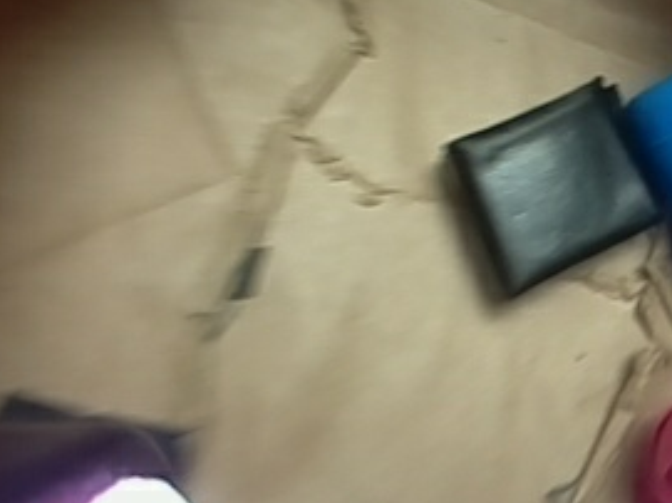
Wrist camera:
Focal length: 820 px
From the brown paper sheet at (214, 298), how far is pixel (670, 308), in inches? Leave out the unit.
6
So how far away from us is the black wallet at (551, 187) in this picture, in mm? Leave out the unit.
235
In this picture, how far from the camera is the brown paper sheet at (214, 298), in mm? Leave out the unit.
249
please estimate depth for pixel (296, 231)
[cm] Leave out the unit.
25
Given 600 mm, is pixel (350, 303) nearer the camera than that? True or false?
True.
